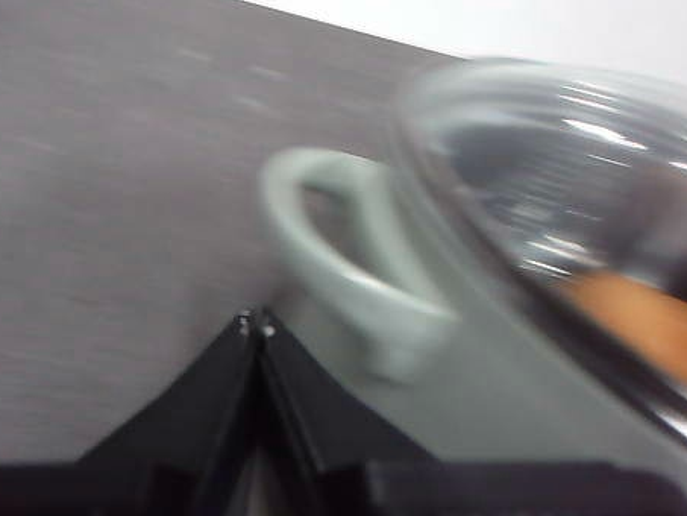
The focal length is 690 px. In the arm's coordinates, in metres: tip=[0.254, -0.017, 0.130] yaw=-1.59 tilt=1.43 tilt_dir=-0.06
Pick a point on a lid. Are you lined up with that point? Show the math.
Lid: at (580, 182)
Spot straight below the gripper: below the image
Gap right in the image ≈ 0.153 m
Gap up in the image ≈ 0.166 m
Image right, in the arm's axes = (cos(yaw), sin(yaw)) = (cos(-1.59), sin(-1.59)) = (-0.019, -1.000)
Image up, in the arm's axes = (-sin(yaw), cos(yaw)) = (1.000, -0.019)
Move = gap right × image right + gap up × image up = 0.153 × (-0.019, -1.000) + 0.166 × (1.000, -0.019) = (0.163, -0.156) m
Goal = tip + move = (0.254, -0.017) + (0.163, -0.156) = (0.417, -0.173) m
Distance to move = √(0.163² + (-0.156)²) = 0.226 m
Lined up (within 0.02 m)? 0.226 ≥ 0.02, so no
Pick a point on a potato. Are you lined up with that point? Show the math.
Potato: at (652, 320)
Spot straight below the gripper: below the image
Gap right in the image ≈ 0.194 m
Gap up in the image ≈ 0.132 m
Image right, in the arm's axes = (cos(yaw), sin(yaw)) = (cos(-1.59), sin(-1.59)) = (-0.019, -1.000)
Image up, in the arm's axes = (-sin(yaw), cos(yaw)) = (1.000, -0.019)
Move = gap right × image right + gap up × image up = 0.194 × (-0.019, -1.000) + 0.132 × (1.000, -0.019) = (0.128, -0.197) m
Goal = tip + move = (0.254, -0.017) + (0.128, -0.197) = (0.382, -0.214) m
Distance to move = √(0.128² + (-0.197)²) = 0.235 m
Lined up (within 0.02 m)? 0.235 ≥ 0.02, so no
